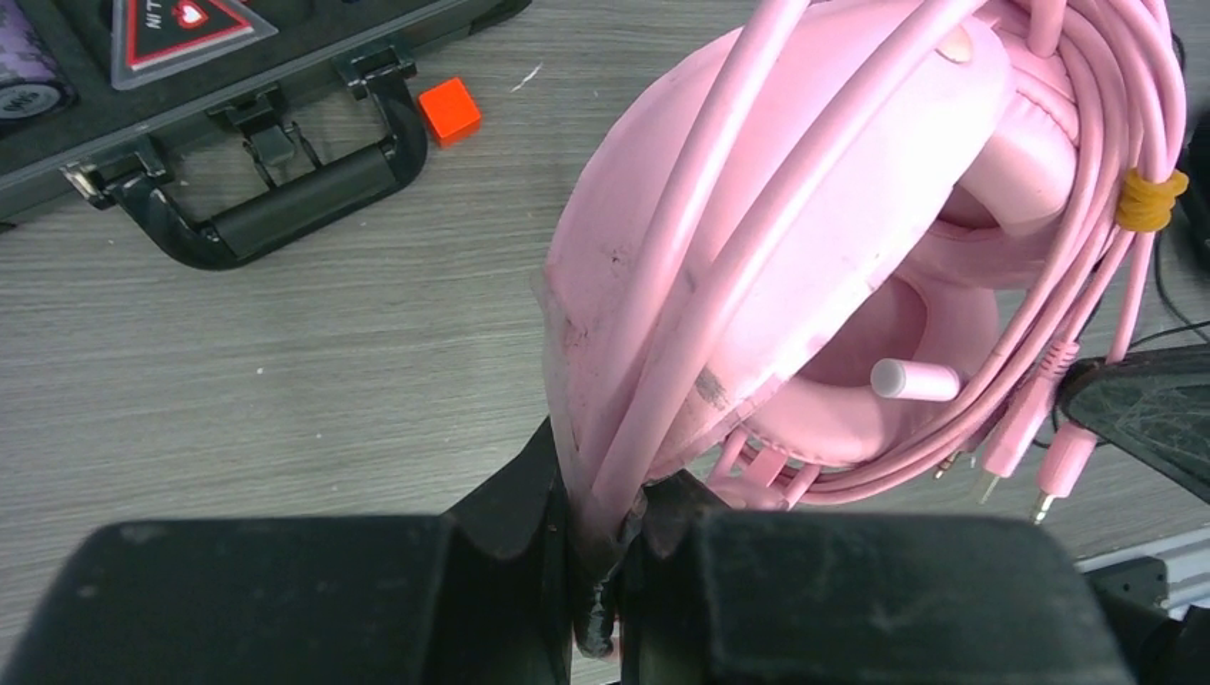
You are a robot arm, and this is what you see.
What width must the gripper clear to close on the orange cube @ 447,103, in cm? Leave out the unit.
2.7
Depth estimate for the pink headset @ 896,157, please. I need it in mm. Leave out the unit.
89
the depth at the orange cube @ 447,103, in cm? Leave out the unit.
32.5
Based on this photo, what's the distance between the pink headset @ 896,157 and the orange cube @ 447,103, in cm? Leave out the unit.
28.5
